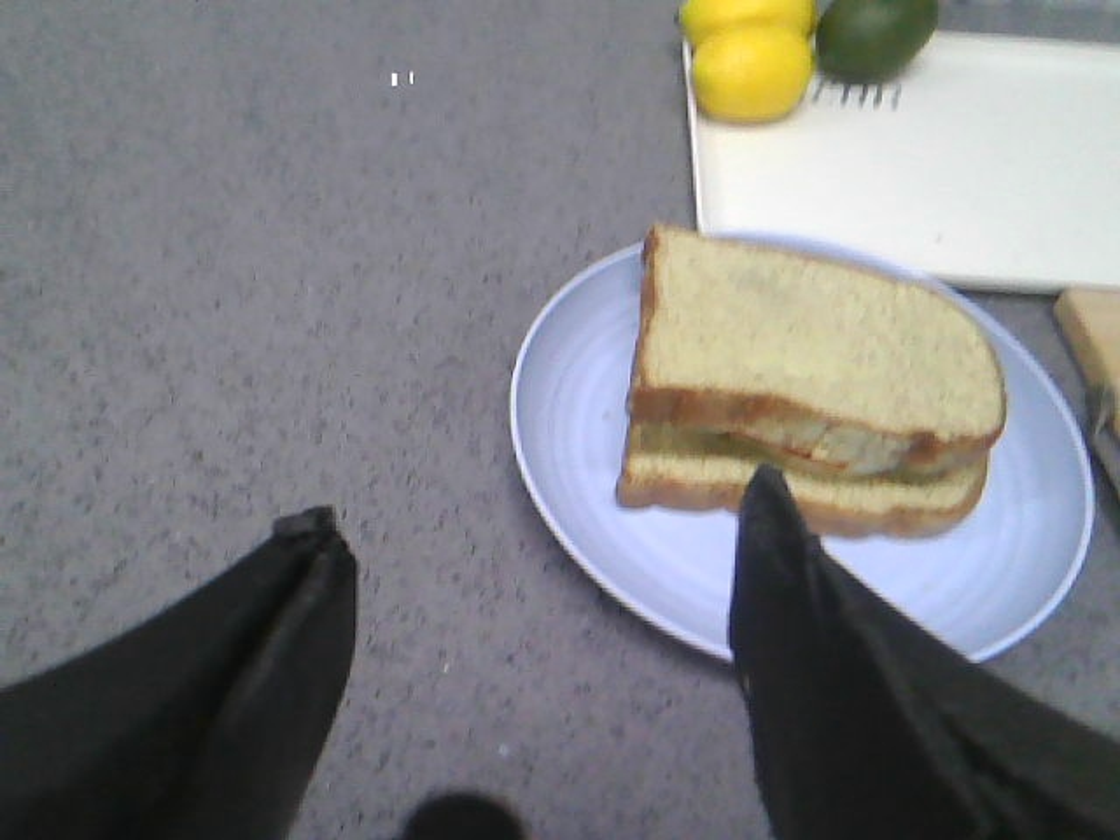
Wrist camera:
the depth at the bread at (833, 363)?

32.0 centimetres

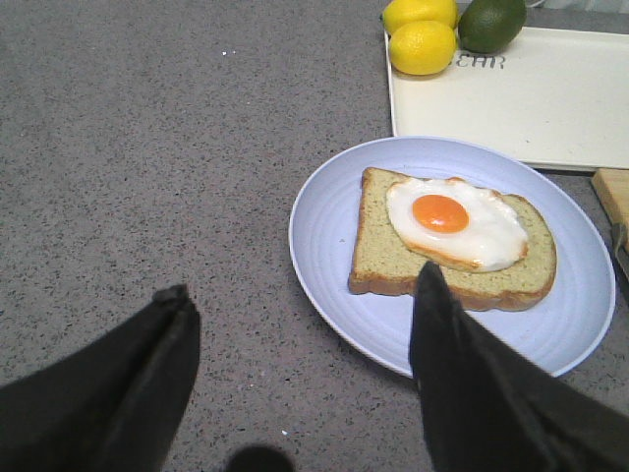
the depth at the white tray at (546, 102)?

51.8 centimetres

